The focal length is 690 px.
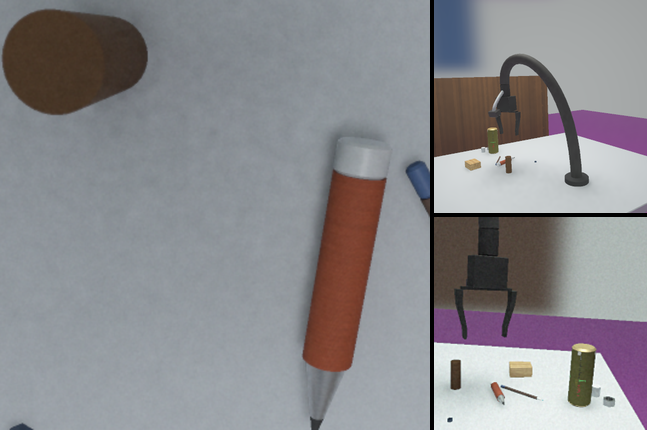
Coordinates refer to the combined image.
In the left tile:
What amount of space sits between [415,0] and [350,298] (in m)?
0.100

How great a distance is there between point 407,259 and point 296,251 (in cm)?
4.0

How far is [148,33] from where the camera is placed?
231 millimetres

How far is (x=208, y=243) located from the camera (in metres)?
0.249

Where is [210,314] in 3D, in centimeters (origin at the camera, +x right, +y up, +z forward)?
(-0.2, -3.7, 25.5)

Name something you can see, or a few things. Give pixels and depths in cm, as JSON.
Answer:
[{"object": "marker", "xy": [343, 267], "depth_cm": 22.9}, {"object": "cylinder", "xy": [71, 59], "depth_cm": 16.8}]

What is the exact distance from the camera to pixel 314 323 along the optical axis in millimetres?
239

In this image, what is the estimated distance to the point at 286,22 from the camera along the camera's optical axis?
0.746 feet

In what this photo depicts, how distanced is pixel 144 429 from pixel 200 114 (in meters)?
0.125

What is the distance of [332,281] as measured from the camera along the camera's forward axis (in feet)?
0.759

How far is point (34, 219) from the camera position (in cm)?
25.0

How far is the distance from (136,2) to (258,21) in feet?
0.134

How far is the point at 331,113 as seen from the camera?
9.22 inches

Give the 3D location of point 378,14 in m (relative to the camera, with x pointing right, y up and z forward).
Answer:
(0.054, 0.066, 0.225)

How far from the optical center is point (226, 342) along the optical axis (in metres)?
0.258
